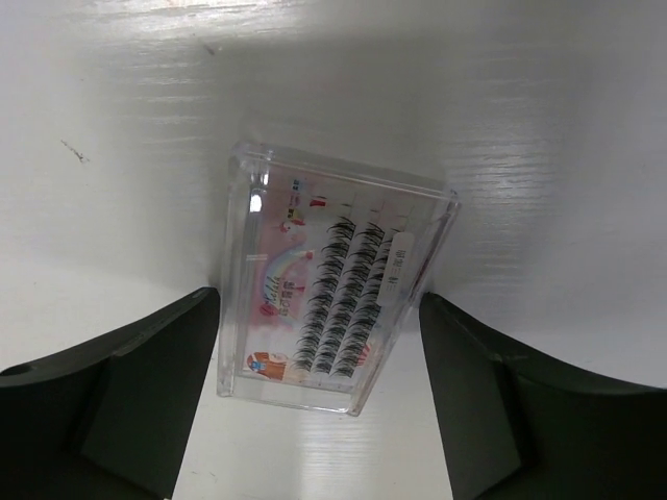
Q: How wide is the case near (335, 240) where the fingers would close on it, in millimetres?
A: 67 millimetres or so.
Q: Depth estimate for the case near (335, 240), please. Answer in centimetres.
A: The camera is 13.0 centimetres from the case near (335, 240).
